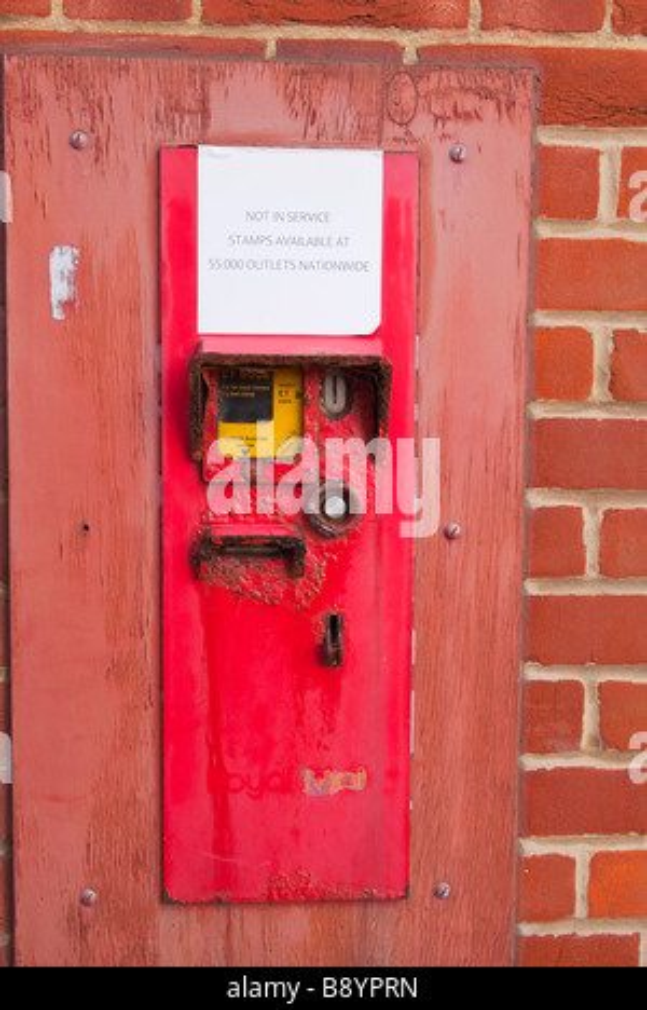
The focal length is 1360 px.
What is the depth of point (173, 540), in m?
1.15
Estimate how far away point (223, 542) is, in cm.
112.8
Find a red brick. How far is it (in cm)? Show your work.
Location: (579, 950)
Endpoints: (518, 952), (639, 950)
Apparent span = sqrt((639 - 518)^2 + (952 - 950)^2) = 121 px
Physical span: about 10.8 cm
Depth = focal length * physical span / apparent span = 1360 * 10.8 / 121 = 121.4 cm
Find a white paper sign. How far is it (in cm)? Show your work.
Location: (290, 242)
Endpoints: (251, 147), (331, 335)
Apparent span = sqrt((331 - 251)^2 + (335 - 147)^2) = 204 px
Physical span: about 16.9 cm
Depth = focal length * physical span / apparent span = 1360 * 16.9 / 204 = 112.7 cm
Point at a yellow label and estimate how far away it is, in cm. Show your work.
Location: (259, 413)
Endpoints: (242, 456), (274, 370)
Apparent span = sqrt((274 - 242)^2 + (456 - 370)^2) = 92 px
Physical span: about 7.7 cm
Depth = focal length * physical span / apparent span = 1360 * 7.7 / 92 = 113.8 cm
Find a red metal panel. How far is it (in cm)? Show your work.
Location: (259, 618)
Endpoints: (188, 152), (285, 896)
Apparent span = sqrt((285 - 188)^2 + (896 - 152)^2) = 750 px
Physical span: about 64.3 cm
Depth = focal length * physical span / apparent span = 1360 * 64.3 / 750 = 116.6 cm
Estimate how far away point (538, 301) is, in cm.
116.1
